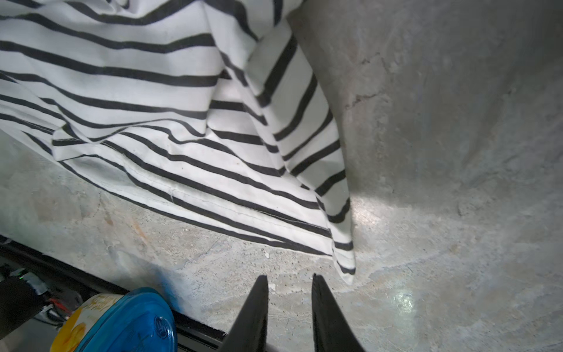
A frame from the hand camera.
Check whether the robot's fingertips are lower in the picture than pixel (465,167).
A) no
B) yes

B)

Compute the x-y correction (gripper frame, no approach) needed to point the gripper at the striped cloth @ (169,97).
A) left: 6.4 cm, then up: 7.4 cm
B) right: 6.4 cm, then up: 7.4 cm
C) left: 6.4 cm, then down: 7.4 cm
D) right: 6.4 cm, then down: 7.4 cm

A)

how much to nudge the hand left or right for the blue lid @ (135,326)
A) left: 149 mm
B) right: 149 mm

A)

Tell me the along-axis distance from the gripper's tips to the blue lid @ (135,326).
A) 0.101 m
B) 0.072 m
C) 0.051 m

C)

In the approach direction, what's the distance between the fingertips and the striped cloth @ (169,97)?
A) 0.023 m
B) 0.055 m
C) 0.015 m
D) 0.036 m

B)

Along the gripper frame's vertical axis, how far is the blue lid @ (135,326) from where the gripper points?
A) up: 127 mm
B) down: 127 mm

B)

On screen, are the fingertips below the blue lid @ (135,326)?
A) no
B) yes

A)

